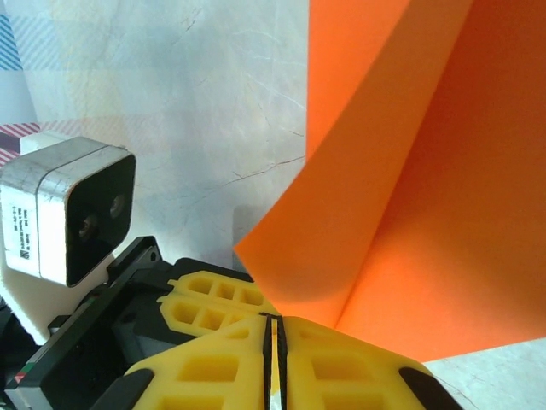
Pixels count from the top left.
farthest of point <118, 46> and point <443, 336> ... Point <118, 46>
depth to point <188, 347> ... 71 mm
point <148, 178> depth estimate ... 255 mm
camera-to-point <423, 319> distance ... 108 mm
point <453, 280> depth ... 97 mm
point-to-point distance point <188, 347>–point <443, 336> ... 80 mm
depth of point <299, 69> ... 123 mm
